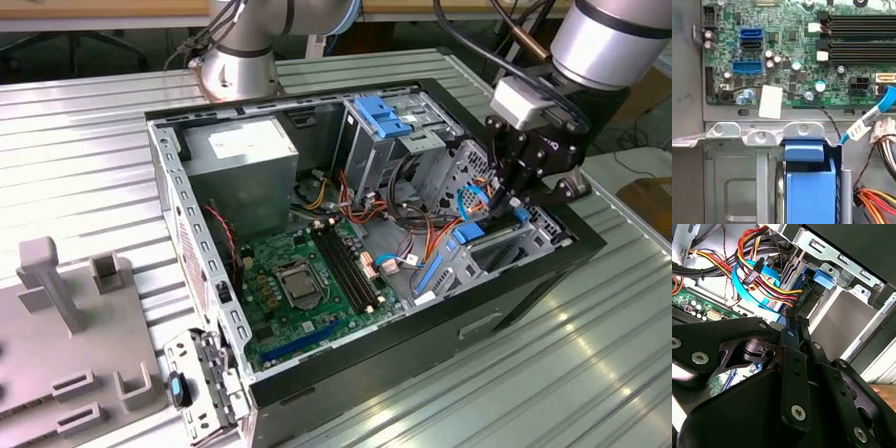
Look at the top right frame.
What is the depth value of the disk at (810, 204)?
[A] 35.7 centimetres
[B] 8.0 centimetres
[C] 75.6 centimetres
[D] 16.9 centimetres
Answer: [D] 16.9 centimetres
Next, the distance between the disk at (810, 204) and point (850, 187).
[A] 2.3 centimetres
[B] 0.5 centimetres
[C] 5.0 centimetres
[D] 1.0 centimetres
Answer: [A] 2.3 centimetres
Find the distance between point (865, 143) and the camera.
[A] 16.2 centimetres
[B] 31.7 centimetres
Answer: [B] 31.7 centimetres
Quick one: depth of point (792, 182)?
[A] 16.9 centimetres
[B] 11.0 centimetres
Answer: [A] 16.9 centimetres
is point (892, 216) closer than 59 centimetres to the camera
[A] No
[B] Yes
Answer: [B] Yes
